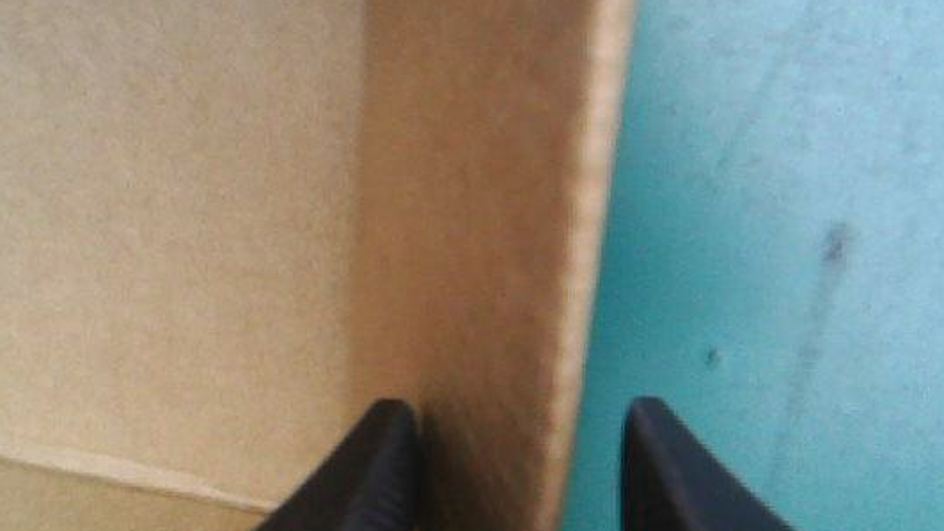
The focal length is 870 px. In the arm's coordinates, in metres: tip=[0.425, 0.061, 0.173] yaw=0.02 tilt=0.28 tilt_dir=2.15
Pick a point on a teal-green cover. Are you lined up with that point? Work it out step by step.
Teal-green cover: at (838, 265)
Where the gripper would land: (566, 315)
Offset right in the picture ≈ 0.062 m
Offset up in the picture ≈ 0.015 m
Picture right, in the arm's axes = (cos(yaw), sin(yaw)) = (cos(0.02), sin(0.02)) = (1.000, 0.020)
Picture up, in the arm's axes = (-sin(yaw), cos(yaw)) = (-0.020, 1.000)
Move = offset right · picture right + offset up · picture up = 0.062 · (1.000, 0.020) + 0.015 · (-0.020, 1.000) = (0.062, 0.016) m
Target = tip + move = (0.425, 0.061) + (0.062, 0.016) = (0.487, 0.077) m
Distance to move = √(0.062² + 0.016²) = 0.064 m
Lined up (within 0.02 m)? 0.064 ≥ 0.02, so no
